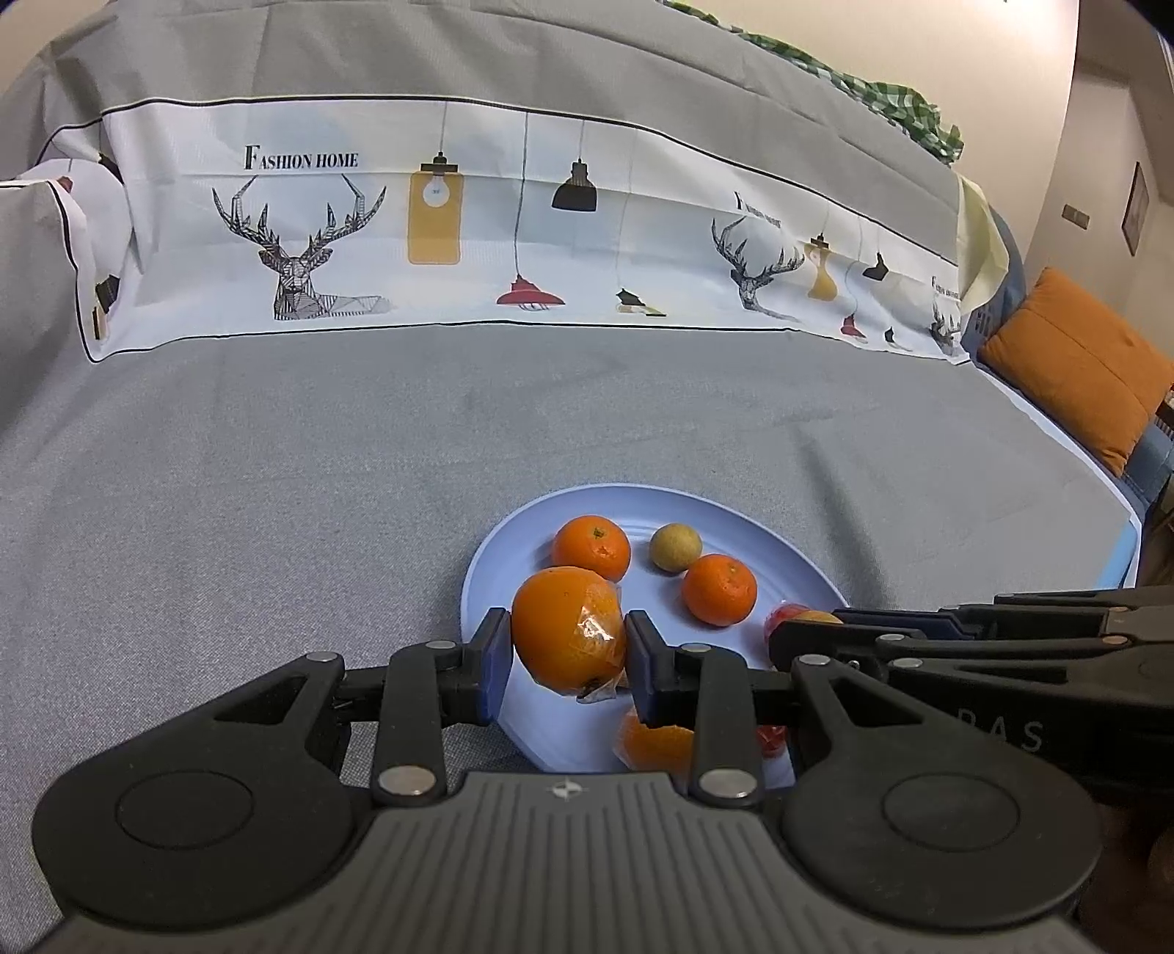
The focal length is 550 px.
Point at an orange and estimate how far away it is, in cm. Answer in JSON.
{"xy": [564, 617], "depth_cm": 14.3}
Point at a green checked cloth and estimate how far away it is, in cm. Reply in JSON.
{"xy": [899, 104], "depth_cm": 79.3}
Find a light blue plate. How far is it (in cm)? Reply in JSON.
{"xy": [560, 733], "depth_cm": 19.9}
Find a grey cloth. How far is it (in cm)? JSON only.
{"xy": [210, 511], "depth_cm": 24.6}
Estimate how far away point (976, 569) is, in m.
0.360
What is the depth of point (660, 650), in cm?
11.5
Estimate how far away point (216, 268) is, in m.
0.433
